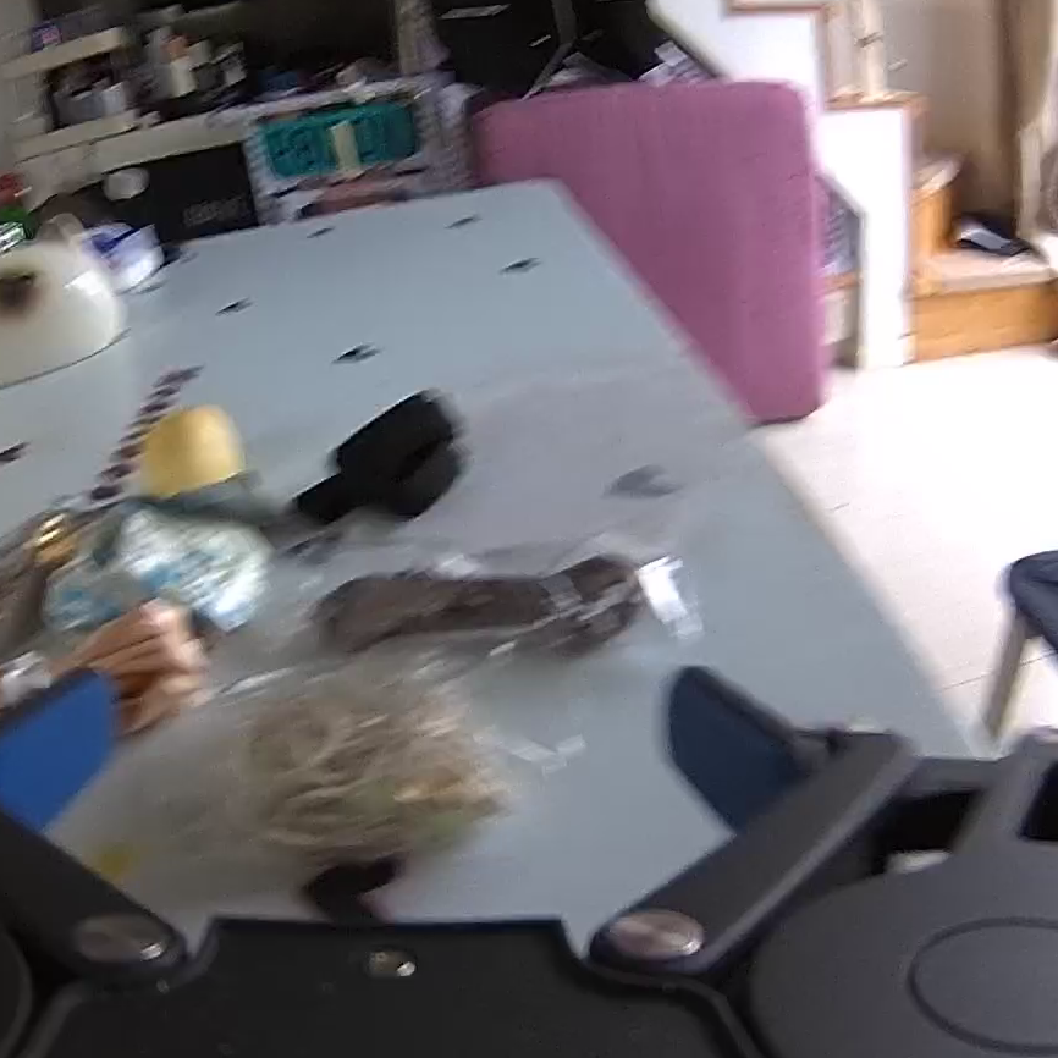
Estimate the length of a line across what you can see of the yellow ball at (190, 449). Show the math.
Actual span ≈ 5.2 cm
Opposite edges: (142, 462), (238, 438)
Apparent span = sqrt((238 - 142)^2 + (462 - 438)^2) = 99 px
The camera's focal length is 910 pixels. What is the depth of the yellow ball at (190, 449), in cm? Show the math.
Depth = focal length * actual span / apparent span = 910 * 5.2 / 99 = 47.8 cm
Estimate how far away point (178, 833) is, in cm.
26.4
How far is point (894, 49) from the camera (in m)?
2.18
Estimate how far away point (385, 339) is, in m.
0.66
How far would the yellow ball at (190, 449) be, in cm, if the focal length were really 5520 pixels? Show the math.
Depth = focal length * actual span / apparent span = 5520 * 5.2 / 99 = 289.9 cm
